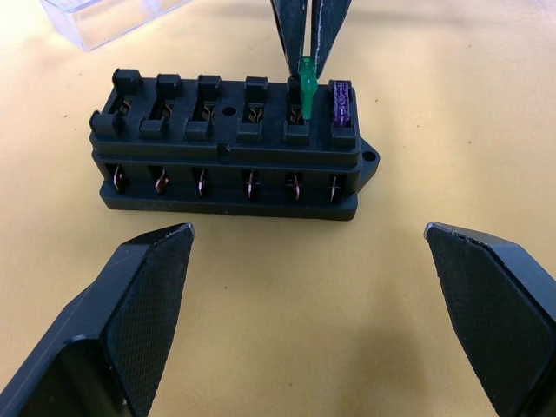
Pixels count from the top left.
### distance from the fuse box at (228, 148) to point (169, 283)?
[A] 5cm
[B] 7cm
[A] 5cm

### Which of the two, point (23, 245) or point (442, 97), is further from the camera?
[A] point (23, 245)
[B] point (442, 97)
[B] point (442, 97)

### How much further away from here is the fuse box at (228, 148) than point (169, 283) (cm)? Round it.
3cm

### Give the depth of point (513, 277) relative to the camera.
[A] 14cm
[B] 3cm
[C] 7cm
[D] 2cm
[C] 7cm

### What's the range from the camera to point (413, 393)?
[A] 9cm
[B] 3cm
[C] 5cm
[A] 9cm

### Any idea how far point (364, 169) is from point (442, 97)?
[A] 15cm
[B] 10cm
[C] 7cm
[C] 7cm

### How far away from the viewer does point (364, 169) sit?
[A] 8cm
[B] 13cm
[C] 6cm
[B] 13cm

